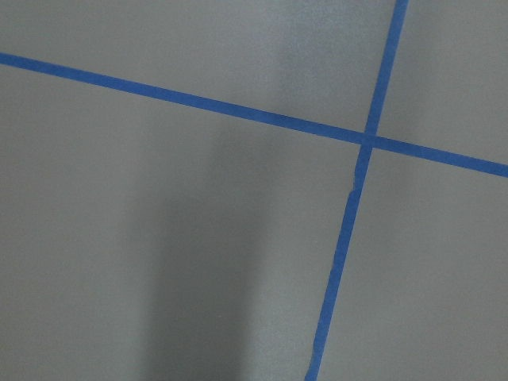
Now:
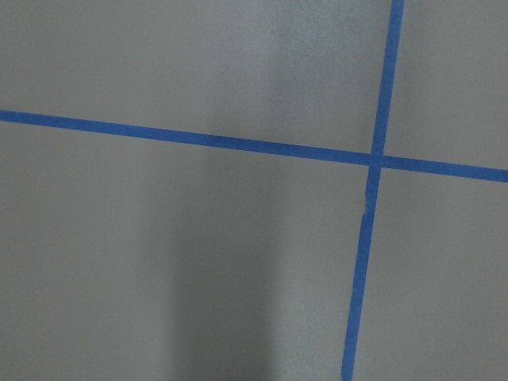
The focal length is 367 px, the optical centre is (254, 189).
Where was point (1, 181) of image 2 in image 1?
out of view
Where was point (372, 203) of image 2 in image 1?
[360, 181]
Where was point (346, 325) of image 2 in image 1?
[323, 298]
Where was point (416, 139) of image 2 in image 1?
[409, 123]
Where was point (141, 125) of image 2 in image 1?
[140, 82]
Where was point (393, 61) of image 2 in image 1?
[395, 44]
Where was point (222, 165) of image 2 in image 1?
[217, 130]
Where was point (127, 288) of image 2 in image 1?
[109, 243]
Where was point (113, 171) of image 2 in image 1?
[106, 124]
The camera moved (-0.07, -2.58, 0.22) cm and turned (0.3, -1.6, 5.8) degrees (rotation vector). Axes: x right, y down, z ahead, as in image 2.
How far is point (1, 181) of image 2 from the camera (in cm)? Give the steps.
In image 1: out of view, so can't triangulate
Depth by eye ≈ 33.1 cm
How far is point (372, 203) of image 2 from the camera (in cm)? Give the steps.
In image 1: (360, 181)
Lens distortion: small
Corrected for the turn = (360, 181) rotated by (-0.3, 1.6, -5.8) degrees = (370, 172)
Shift in y = 172 - 203 = -31 px
Pixels from centre = 172 - 189 = -17 px
Depth = (focal length · move down - pixels from centre · move ahead) / shift = (367 · (-2.58) - (-17) · 0.22) / (-31) = (-946.86 - (-3.74)) / (-31) = -943.12 / (-31) = 30.4 cm
